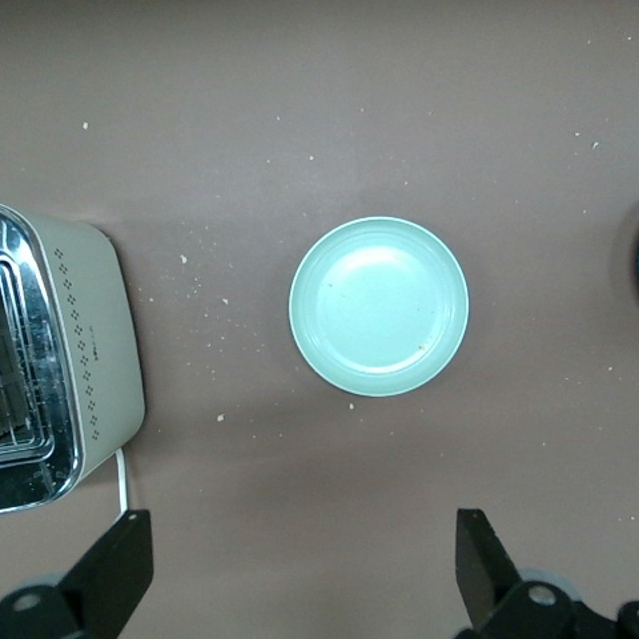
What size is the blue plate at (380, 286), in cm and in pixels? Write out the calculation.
Real size ≈ 20.0 cm
Edge pixels: (315, 370), (442, 243)
Size in pixels = √((442 - 315)² + (370 - 243)²) = 180 px
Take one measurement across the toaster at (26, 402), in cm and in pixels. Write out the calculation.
Real size ≈ 23.6 cm
Edge pixels: (26, 213), (26, 507)
Size in pixels = 507 - 213 = 294 px
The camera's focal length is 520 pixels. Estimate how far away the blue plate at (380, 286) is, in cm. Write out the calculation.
Distance from the camera = focal length × real size / size in pixels = 520 × 20.0 / 180 = 57.8 cm
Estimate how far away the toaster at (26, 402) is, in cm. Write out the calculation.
Distance from the camera = focal length × real size / size in pixels = 520 × 23.6 / 294 = 41.7 cm
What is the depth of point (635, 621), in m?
0.095
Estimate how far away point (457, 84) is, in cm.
57.4
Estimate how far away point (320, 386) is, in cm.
59.9
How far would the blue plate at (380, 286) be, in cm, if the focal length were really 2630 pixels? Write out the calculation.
Distance from the camera = focal length × real size / size in pixels = 2630 × 20.0 / 180 = 292.2 cm
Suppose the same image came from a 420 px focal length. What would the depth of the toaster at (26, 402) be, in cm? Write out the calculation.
Distance from the camera = focal length × real size / size in pixels = 420 × 23.6 / 294 = 33.7 cm
